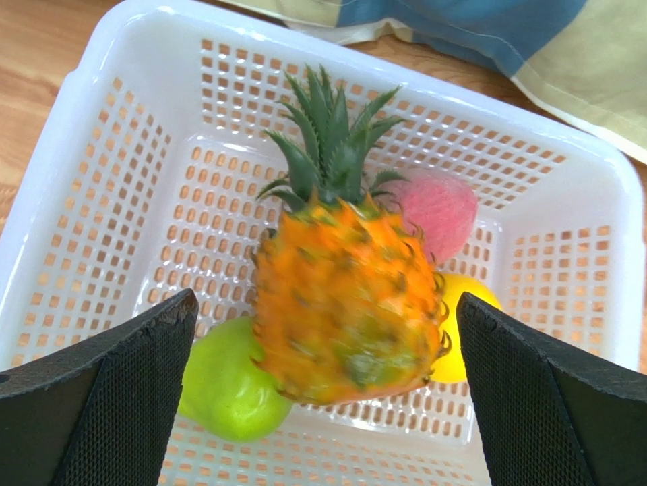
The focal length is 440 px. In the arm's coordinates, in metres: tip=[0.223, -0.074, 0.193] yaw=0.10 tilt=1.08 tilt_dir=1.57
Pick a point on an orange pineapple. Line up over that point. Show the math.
Orange pineapple: pixel (348, 293)
Spot straight below the gripper: (303, 311)
Error right in the image ≈ 0.019 m
Error up in the image ≈ 0.008 m
Image right, in the arm's axes = (cos(yaw), sin(yaw)) = (cos(0.10), sin(0.10)) = (0.995, 0.100)
Image up, in the arm's axes = (-sin(yaw), cos(yaw)) = (-0.100, 0.995)
Move = error right * image right + error up * image up = 0.019 * (0.995, 0.100) + 0.008 * (-0.100, 0.995) = (0.018, 0.010) m
New position = tip + move = (0.223, -0.074) + (0.018, 0.010) = (0.241, -0.064) m
Length of the move = sqrt(0.018^2 + 0.010^2) = 0.021 m
Already lined up (within 0.02 m)? 0.021 >= 0.02, so no
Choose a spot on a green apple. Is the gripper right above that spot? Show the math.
Green apple: pixel (226, 390)
Spot straight below the gripper: (303, 311)
Error right in the image ≈ -0.035 m
Error up in the image ≈ -0.042 m
Image right, in the arm's axes = (cos(yaw), sin(yaw)) = (cos(0.10), sin(0.10)) = (0.995, 0.100)
Image up, in the arm's axes = (-sin(yaw), cos(yaw)) = (-0.100, 0.995)
Move = error right * image right + error up * image up = -0.035 * (0.995, 0.100) + (-0.042) * (-0.100, 0.995) = (-0.031, -0.045) m
New position = tip + move = (0.223, -0.074) + (-0.031, -0.045) = (0.192, -0.119) m
Length of the move = sqrt((-0.031)^2 + (-0.045)^2) = 0.055 m
Lined up (within 0.02 m)? 0.055 >= 0.02, so no
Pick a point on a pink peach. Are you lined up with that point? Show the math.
Pink peach: pixel (439, 208)
Spot straight below the gripper: (303, 311)
Error right in the image ≈ 0.099 m
Error up in the image ≈ 0.074 m
Image right, in the arm's axes = (cos(yaw), sin(yaw)) = (cos(0.10), sin(0.10)) = (0.995, 0.100)
Image up, in the arm's axes = (-sin(yaw), cos(yaw)) = (-0.100, 0.995)
Move = error right * image right + error up * image up = 0.099 * (0.995, 0.100) + 0.074 * (-0.100, 0.995) = (0.091, 0.084) m
New position = tip + move = (0.223, -0.074) + (0.091, 0.084) = (0.314, 0.010) m
Length of the move = sqrt(0.091^2 + 0.084^2) = 0.124 m
Lined up (within 0.02 m)? 0.124 >= 0.02, so no
